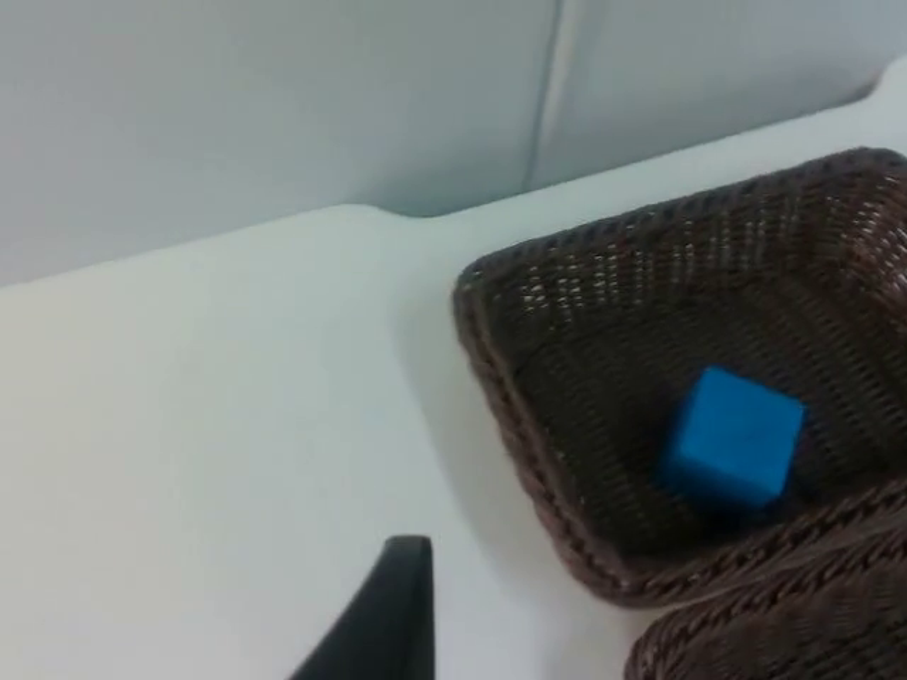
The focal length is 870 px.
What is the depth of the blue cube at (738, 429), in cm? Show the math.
True span ≈ 5.8 cm
Opposite edges: (714, 496), (756, 383)
Apparent span = sqrt((756 - 714)^2 + (496 - 383)^2) = 121 px
Distance from the camera = focal length * true span / apparent span = 870 * 5.8 / 121 = 41.7 cm
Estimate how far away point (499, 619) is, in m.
0.425
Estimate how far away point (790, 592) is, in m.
0.380
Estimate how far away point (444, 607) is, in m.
0.426
